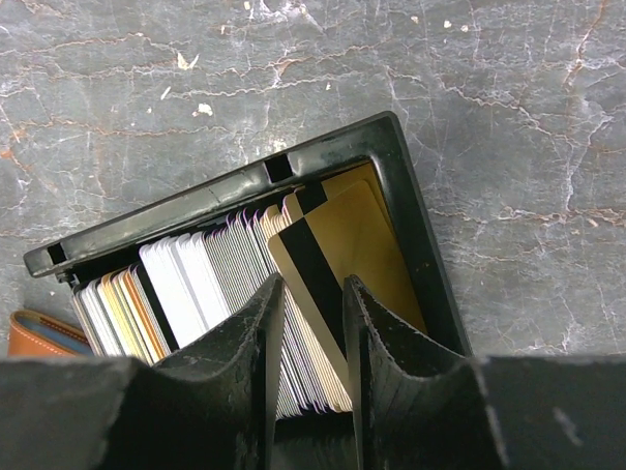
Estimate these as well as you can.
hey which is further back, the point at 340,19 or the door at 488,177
I can't find the door in this picture.

Check whether the camera can see a black tray.
yes

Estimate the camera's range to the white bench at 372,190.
This image doesn't seem to have a white bench in it.

How much depth separates the point at 217,347 from the point at 270,210?
Behind the point at 217,347, at a greater camera distance, sits the point at 270,210, by 7.0 cm.

